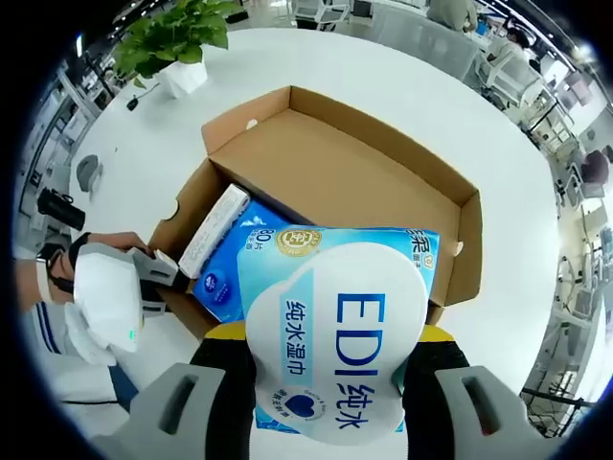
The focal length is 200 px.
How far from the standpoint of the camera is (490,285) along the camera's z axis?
0.807 ft

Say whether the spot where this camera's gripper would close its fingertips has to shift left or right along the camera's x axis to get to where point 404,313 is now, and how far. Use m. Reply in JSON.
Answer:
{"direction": "right", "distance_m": 0.020}

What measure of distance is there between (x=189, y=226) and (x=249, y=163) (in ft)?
0.366

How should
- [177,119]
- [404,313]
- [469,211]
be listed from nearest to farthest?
[404,313] < [469,211] < [177,119]

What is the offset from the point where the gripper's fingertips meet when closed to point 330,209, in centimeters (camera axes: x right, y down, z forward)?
(-0.2, -7.8, 5.7)

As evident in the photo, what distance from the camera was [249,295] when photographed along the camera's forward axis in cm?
7.6

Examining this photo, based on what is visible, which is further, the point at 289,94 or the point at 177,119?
the point at 177,119

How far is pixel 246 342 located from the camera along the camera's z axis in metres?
0.075

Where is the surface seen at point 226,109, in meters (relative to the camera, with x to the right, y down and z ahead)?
(-0.205, -0.271, 0.343)

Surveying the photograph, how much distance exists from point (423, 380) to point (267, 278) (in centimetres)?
7.3

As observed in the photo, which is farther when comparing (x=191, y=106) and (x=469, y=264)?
(x=191, y=106)

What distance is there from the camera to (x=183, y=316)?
15.6 cm

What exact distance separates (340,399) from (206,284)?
179mm

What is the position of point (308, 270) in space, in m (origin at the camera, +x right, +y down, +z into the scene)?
(-0.004, 0.013, 0.071)

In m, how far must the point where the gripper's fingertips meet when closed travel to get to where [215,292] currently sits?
0.134

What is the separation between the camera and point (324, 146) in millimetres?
227

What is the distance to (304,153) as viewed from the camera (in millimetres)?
215

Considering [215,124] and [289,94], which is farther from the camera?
[289,94]

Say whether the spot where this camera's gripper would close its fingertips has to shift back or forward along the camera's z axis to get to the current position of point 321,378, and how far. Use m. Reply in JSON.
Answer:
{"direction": "back", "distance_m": 0.060}

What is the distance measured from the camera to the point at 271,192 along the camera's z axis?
0.599 feet

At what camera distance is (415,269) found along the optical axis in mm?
69

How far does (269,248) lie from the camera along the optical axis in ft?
0.254

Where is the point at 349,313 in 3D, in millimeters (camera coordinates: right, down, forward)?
(10, 29, 68)

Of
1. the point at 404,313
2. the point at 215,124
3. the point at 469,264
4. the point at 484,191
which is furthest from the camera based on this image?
the point at 484,191

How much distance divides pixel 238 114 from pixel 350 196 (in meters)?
0.166

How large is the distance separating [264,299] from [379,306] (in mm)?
43

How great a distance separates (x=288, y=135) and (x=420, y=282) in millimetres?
227
